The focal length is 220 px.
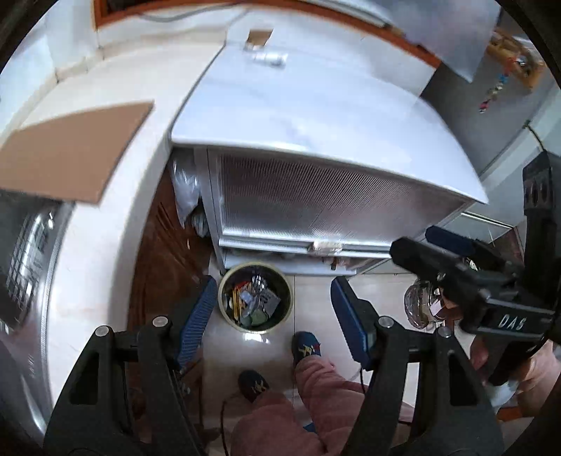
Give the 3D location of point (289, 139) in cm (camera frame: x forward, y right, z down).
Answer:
(26.1, 1.8, -11.1)

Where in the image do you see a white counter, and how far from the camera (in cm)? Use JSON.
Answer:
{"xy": [105, 218], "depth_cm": 17.3}

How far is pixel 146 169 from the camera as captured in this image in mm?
208

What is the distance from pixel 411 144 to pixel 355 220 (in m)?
0.206

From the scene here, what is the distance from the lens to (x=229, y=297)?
848mm

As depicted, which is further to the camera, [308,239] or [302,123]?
[308,239]

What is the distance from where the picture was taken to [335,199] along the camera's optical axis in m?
0.384

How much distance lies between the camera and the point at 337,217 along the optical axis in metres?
0.451

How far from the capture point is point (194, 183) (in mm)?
318

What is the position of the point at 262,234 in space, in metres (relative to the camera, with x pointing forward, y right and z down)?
(0.540, -0.032, 0.019)

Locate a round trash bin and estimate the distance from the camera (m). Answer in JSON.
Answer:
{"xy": [255, 296], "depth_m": 0.867}

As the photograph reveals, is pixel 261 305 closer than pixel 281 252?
No

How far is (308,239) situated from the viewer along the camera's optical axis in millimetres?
565

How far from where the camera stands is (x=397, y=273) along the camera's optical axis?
113.0cm

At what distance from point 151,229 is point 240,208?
0.628 ft

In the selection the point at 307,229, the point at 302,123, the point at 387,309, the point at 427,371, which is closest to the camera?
the point at 427,371

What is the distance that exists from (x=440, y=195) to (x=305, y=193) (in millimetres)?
280

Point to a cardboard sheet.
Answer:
(73,151)

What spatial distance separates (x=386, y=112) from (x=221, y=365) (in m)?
1.063

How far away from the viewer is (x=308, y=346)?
0.848m
